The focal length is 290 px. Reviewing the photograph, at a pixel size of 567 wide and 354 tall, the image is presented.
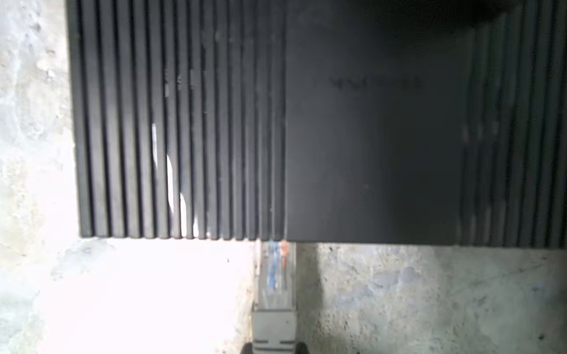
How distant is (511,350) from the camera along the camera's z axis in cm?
9.4

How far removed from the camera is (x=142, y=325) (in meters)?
0.100

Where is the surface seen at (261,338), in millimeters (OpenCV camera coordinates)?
(-6, 41, 77)

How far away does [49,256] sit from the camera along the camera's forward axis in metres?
0.100

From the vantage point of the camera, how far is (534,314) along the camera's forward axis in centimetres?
9.3

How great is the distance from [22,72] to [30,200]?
4.0cm

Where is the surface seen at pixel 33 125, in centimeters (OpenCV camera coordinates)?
(-8.5, -1.6, 9.8)

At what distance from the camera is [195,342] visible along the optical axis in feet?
0.325

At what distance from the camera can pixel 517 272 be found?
9.3 centimetres

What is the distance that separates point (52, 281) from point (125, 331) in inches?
1.23

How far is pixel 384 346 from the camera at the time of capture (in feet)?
0.315

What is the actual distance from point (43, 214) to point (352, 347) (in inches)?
4.50

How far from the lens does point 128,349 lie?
101mm

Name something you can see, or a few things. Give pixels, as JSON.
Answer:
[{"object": "Ethernet plug", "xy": [274, 291]}]

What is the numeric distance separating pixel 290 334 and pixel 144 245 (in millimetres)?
56
